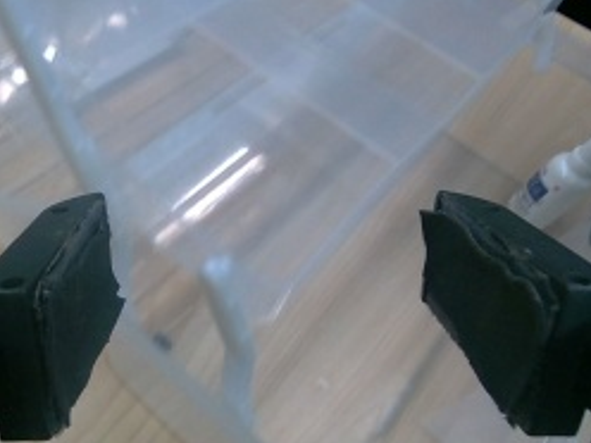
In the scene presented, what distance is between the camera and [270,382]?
27.7 centimetres

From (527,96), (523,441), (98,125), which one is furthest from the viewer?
(527,96)

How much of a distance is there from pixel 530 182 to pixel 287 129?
17.0 centimetres

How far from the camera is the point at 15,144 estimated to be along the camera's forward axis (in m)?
0.319

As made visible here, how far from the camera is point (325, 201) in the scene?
0.358m

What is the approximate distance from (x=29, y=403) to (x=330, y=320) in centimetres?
24.6

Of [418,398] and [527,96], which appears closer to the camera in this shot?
[418,398]

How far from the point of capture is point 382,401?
0.289 m

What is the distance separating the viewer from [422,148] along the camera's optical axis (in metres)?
0.409

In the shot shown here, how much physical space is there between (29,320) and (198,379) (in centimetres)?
21.3

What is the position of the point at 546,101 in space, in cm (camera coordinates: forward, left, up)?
(48.8, -22.0, 10.6)

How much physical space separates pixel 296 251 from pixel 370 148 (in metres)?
0.113

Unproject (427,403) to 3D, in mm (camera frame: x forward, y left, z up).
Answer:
(295, -72, -102)

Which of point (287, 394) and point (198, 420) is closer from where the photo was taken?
point (198, 420)

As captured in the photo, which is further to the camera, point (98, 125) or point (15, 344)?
point (98, 125)

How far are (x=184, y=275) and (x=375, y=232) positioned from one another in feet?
0.434

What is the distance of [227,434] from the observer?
0.255 metres

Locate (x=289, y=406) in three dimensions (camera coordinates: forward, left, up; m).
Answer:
(0.273, 0.004, -0.098)

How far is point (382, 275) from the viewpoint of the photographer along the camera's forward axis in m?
0.336

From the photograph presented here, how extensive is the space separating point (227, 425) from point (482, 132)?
314 mm

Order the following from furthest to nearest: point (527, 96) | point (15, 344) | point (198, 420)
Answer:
point (527, 96) → point (198, 420) → point (15, 344)

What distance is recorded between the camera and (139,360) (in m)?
0.262

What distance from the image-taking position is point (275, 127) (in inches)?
15.02
